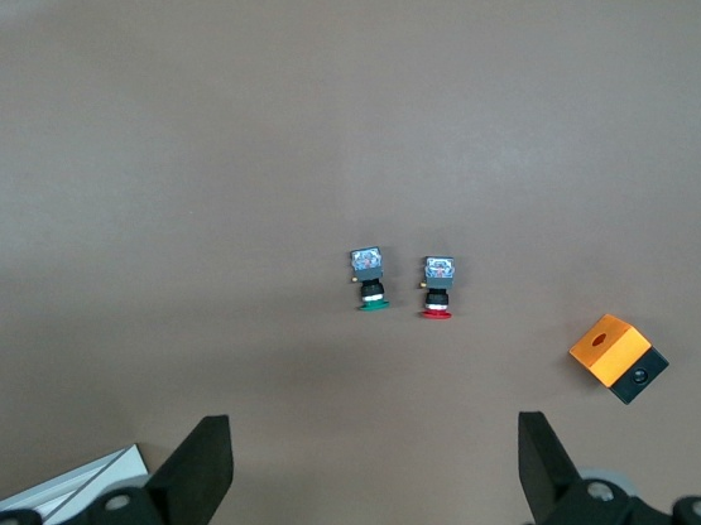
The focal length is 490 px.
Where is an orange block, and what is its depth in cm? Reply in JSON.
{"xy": [613, 343], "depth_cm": 57.1}
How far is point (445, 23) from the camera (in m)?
0.611
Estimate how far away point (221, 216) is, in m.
0.631
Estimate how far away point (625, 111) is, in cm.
62.1
